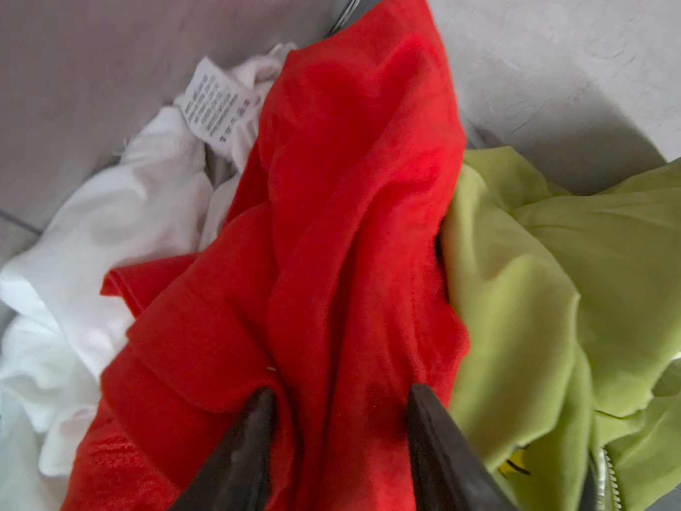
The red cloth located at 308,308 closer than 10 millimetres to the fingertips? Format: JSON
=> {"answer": false}
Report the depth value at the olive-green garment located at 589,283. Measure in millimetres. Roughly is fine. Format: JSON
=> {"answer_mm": 168}
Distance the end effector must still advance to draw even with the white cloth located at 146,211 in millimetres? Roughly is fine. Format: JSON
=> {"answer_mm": 50}
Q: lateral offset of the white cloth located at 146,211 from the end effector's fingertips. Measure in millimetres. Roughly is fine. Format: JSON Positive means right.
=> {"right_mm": -71}
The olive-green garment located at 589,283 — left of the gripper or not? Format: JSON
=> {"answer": false}
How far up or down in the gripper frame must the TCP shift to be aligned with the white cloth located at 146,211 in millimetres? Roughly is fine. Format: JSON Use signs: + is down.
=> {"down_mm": -36}
